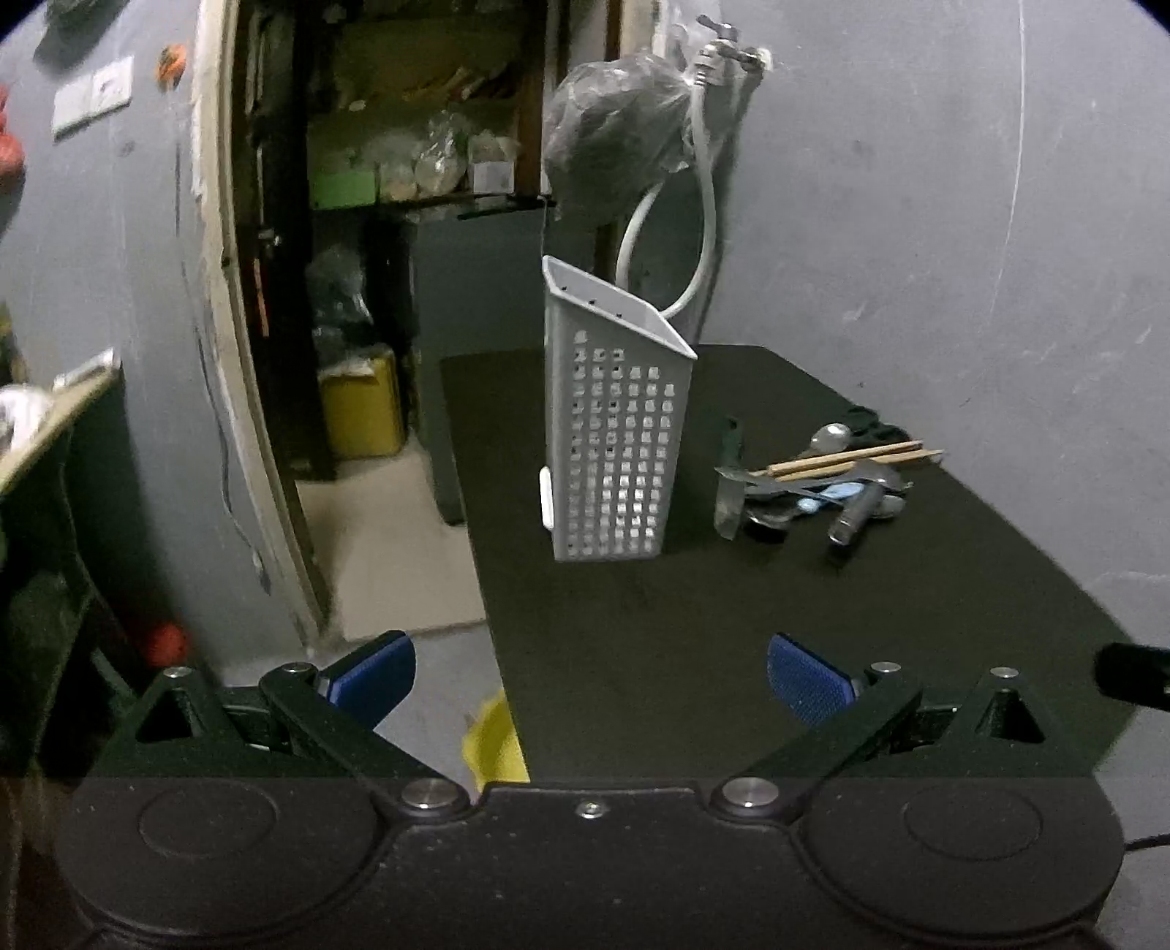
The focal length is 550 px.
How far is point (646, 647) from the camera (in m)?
0.297
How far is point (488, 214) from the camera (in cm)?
111.5
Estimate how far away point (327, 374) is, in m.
1.588
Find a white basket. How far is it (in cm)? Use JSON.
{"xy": [615, 361], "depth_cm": 27.4}
